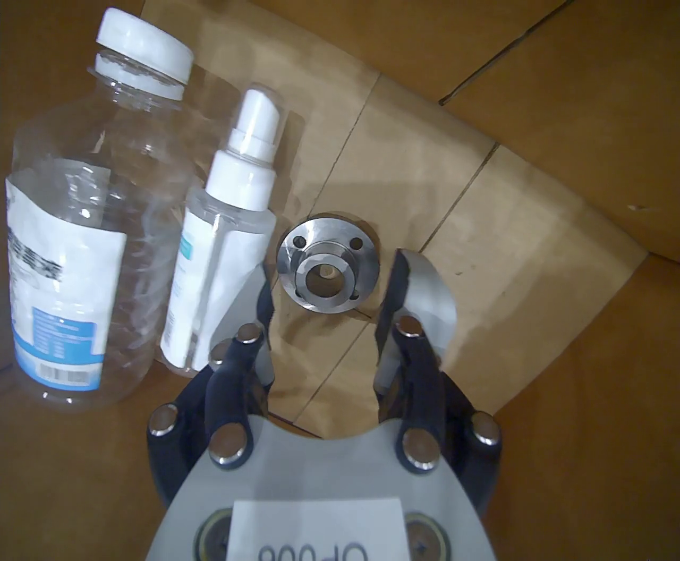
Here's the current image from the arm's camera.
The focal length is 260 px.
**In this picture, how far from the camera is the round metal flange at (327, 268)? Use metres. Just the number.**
0.133

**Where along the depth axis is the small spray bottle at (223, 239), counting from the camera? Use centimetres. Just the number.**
11.1

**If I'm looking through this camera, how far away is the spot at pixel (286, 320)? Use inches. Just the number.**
6.3

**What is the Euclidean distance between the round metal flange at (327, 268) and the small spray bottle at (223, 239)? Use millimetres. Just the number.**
51

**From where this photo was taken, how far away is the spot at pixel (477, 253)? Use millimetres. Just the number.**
135

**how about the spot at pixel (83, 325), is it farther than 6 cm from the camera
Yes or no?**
Yes

